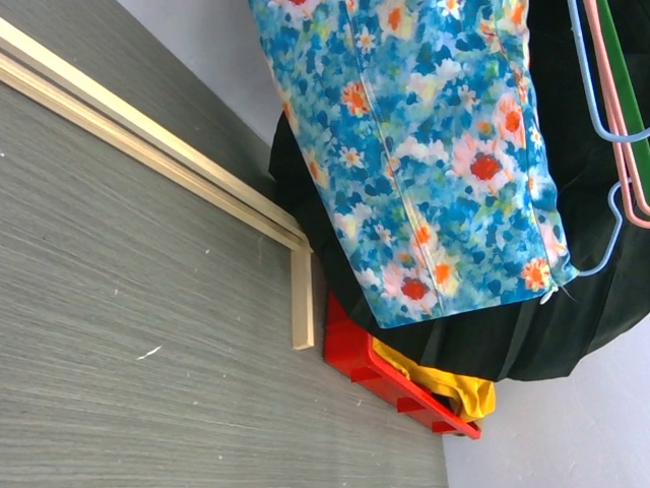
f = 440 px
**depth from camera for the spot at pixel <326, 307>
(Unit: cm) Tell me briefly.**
About 53.1 cm from the camera.

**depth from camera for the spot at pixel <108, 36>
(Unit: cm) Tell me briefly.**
About 31.3 cm from the camera.

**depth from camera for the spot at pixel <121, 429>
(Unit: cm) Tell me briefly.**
About 32.3 cm from the camera.

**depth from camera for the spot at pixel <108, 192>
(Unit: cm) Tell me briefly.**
About 31.4 cm from the camera.

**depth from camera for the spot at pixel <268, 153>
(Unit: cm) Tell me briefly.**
About 45.0 cm from the camera.

